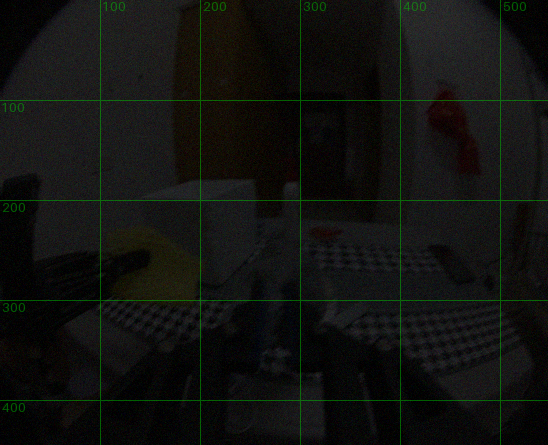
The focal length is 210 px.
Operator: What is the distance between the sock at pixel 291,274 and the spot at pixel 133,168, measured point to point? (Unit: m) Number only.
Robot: 1.50
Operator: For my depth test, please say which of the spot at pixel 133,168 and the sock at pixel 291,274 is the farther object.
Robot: spot at pixel 133,168
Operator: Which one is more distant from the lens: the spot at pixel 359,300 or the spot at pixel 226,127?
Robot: spot at pixel 226,127
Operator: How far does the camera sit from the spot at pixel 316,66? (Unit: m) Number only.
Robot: 2.92
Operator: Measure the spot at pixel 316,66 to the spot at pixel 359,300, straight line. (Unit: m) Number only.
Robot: 4.17
